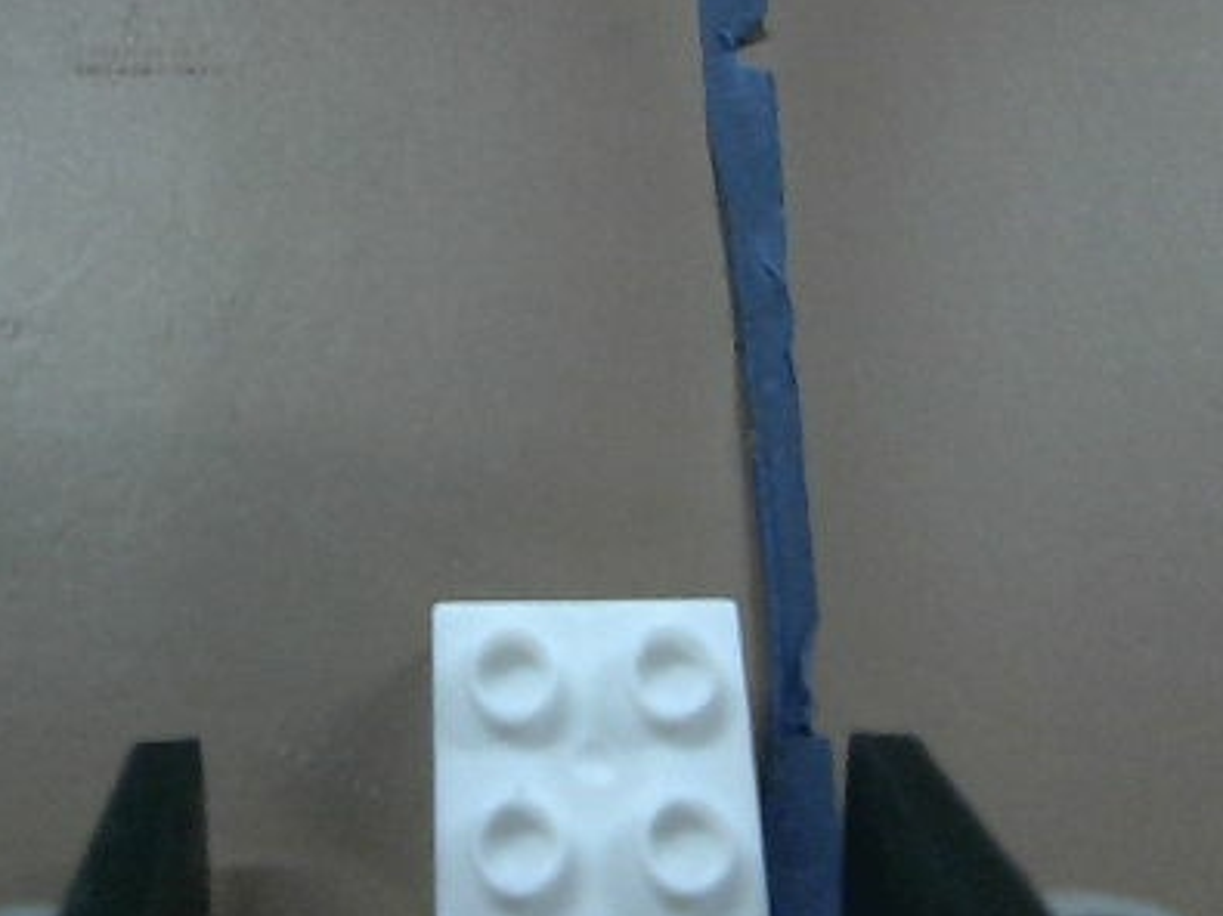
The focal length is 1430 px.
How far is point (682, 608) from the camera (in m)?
0.148
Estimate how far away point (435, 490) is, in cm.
17.6
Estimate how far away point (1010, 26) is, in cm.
20.7
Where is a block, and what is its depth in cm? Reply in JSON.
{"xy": [599, 793], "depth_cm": 14.0}
